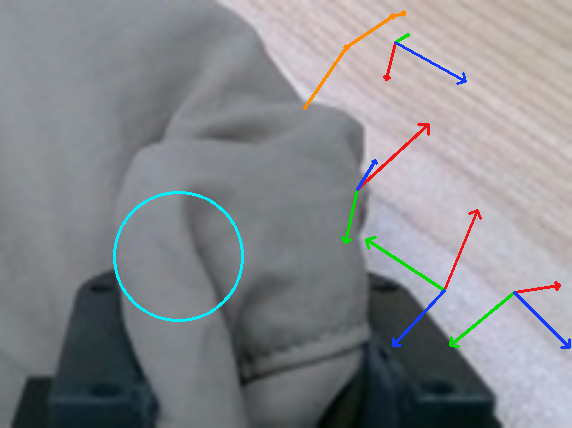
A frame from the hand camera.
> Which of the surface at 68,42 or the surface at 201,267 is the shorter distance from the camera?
surface at 201,267
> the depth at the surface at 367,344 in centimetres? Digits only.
8.5
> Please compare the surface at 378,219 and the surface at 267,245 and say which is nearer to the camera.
surface at 267,245
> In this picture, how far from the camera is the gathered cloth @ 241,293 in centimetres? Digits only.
8.4
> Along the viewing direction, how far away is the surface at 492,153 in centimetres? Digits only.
13.7
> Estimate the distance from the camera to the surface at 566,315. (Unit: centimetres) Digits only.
12.3
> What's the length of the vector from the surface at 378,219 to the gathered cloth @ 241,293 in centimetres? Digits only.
5.0
